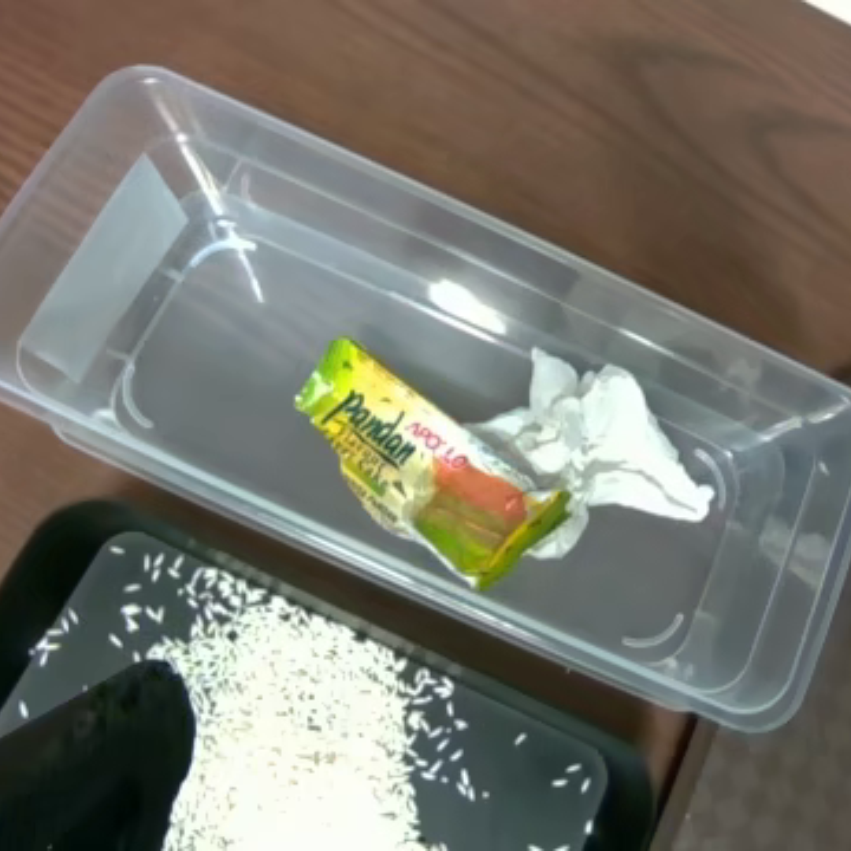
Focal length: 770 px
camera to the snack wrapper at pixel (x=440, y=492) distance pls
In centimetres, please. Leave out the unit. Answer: 33.6
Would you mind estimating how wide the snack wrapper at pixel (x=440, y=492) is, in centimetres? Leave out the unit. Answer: 5.5
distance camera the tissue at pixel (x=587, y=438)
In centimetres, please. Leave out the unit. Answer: 33.9
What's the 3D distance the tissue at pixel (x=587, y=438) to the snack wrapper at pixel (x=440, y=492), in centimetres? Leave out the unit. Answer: 6.8
